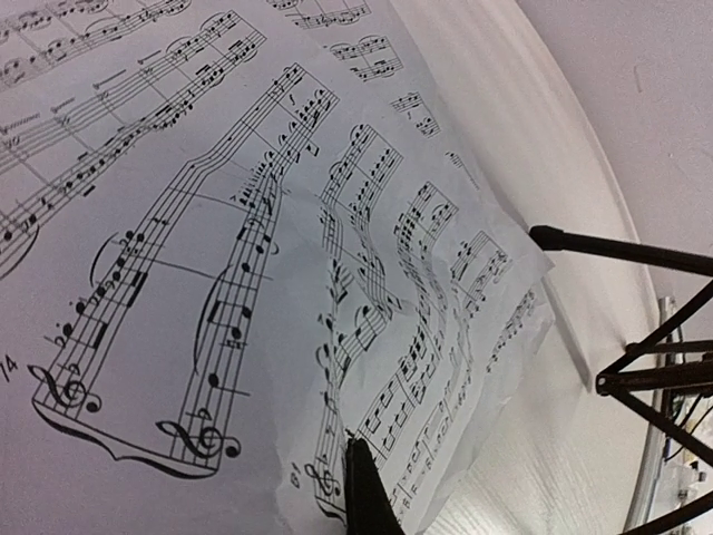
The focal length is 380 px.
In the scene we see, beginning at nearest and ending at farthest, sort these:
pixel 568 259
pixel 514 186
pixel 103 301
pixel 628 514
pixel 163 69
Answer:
pixel 103 301
pixel 163 69
pixel 514 186
pixel 568 259
pixel 628 514

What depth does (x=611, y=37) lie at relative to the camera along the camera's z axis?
1.423 ft

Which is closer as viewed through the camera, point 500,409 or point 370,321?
point 370,321

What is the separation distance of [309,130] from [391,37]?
0.118 meters

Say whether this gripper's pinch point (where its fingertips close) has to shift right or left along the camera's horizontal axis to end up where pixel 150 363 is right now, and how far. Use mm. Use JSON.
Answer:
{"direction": "left", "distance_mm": 56}

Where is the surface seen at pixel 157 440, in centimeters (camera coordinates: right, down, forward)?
(-5.3, 5.1, 9.0)

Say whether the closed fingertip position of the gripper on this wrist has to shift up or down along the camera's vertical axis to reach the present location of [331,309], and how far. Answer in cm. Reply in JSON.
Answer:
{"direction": "up", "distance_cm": 3.5}

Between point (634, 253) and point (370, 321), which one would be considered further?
point (634, 253)

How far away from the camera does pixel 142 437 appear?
0.088 meters

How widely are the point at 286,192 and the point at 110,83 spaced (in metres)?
0.086

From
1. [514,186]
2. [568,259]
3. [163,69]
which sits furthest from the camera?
[568,259]

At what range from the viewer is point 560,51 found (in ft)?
1.650

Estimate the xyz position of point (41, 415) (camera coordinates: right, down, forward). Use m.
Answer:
(-0.081, 0.041, 0.073)

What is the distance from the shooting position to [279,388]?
0.381 feet

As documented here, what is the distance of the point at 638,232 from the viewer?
58.5 cm

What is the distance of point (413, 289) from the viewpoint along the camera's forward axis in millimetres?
175

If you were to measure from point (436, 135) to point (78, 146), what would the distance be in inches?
7.62

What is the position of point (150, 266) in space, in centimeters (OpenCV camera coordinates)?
(-6.1, 0.2, 10.9)

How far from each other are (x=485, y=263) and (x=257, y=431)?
0.164m

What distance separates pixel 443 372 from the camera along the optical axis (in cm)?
17.3

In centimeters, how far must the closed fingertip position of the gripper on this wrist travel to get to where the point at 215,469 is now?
3.9

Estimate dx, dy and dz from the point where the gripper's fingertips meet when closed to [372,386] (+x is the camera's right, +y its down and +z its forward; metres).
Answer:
(0.011, -0.004, 0.051)

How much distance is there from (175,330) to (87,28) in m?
0.130

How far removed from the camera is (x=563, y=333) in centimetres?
26.8

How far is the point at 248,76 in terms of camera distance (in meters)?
0.157

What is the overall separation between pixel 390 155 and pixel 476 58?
0.621 feet

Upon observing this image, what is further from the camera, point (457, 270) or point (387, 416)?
point (457, 270)
